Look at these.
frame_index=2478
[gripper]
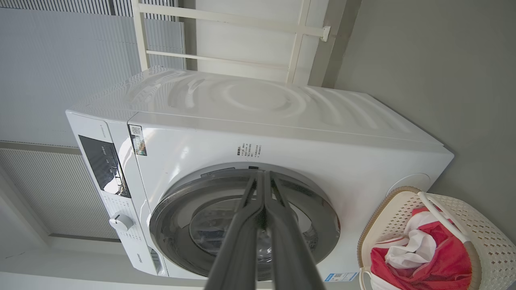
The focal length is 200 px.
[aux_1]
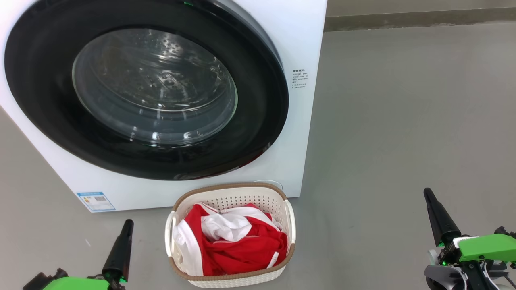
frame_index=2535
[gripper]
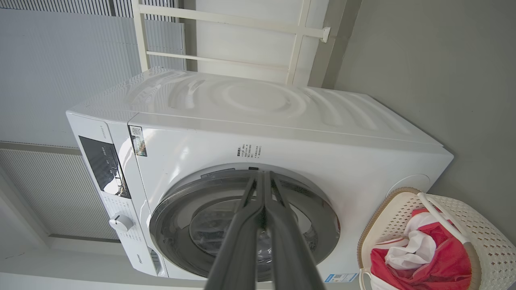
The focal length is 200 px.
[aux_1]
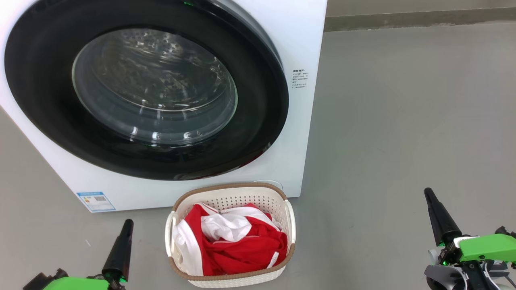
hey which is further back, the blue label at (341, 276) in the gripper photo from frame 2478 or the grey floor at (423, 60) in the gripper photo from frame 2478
The blue label

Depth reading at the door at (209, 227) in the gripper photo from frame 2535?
550 mm

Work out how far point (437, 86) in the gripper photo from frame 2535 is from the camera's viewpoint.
482 mm

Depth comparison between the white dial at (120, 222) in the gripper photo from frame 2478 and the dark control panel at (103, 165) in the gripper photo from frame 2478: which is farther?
The white dial

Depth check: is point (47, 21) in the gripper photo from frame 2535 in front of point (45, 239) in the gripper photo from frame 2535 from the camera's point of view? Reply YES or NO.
YES

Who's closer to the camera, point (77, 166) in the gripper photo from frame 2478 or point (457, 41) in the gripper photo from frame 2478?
Point (457, 41) in the gripper photo from frame 2478

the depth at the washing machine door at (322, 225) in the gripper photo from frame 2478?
490 mm

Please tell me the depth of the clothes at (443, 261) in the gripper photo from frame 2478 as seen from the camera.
375 mm

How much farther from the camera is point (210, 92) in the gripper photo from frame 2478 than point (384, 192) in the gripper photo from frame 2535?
84 mm

